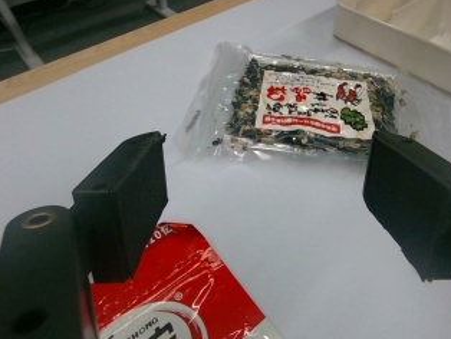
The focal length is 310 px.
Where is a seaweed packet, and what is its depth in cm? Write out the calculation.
Pixel: (279, 105)
Endpoints: (196, 98), (448, 117)
Size in the image = √((448 − 196)² + (117 − 98)²) = 253 px
Real size ≈ 27.2 cm
Depth = focal length × real size ÷ size in the image = 310 × 27.2 ÷ 253 = 33.3 cm
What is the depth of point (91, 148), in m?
0.305
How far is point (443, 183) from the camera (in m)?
0.074
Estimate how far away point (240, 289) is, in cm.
22.0
